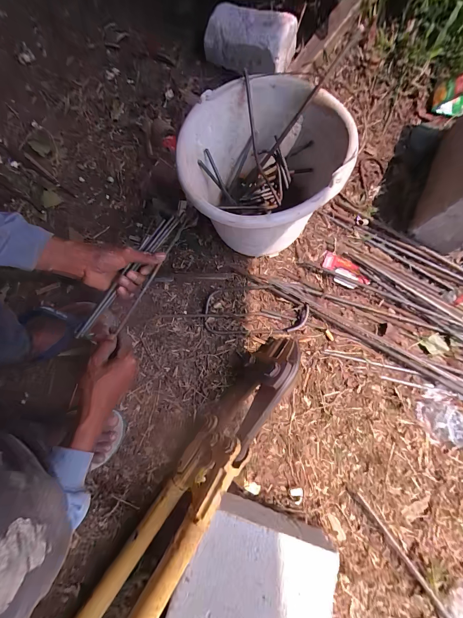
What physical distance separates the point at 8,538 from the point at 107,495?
38.4cm

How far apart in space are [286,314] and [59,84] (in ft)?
2.424

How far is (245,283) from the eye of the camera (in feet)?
1.824

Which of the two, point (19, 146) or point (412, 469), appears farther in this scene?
point (19, 146)

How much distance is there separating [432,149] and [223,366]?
25.52 inches

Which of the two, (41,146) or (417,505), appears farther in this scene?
(41,146)

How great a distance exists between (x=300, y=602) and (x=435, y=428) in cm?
34.3

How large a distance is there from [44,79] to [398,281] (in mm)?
898

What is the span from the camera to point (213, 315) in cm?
54.2

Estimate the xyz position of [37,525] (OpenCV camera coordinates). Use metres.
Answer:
(-0.116, 0.130, 0.165)

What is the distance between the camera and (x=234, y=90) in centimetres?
44.8

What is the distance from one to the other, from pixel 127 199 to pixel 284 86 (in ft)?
1.226

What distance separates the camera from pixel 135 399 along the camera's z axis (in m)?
0.506

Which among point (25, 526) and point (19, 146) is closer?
point (25, 526)

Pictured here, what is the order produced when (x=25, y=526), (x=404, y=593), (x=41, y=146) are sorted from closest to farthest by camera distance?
(x=25, y=526), (x=404, y=593), (x=41, y=146)

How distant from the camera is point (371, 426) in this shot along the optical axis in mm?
490

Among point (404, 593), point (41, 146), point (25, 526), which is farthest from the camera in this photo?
point (41, 146)

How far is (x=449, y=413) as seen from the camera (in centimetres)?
48.5

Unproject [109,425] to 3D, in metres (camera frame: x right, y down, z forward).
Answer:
(-0.210, 0.200, 0.473)

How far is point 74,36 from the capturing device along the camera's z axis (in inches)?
26.20

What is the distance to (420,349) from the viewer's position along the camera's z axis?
0.523 meters

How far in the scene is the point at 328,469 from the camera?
0.472 meters

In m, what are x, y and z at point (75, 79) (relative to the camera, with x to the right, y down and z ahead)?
(-0.368, -0.539, 0.649)
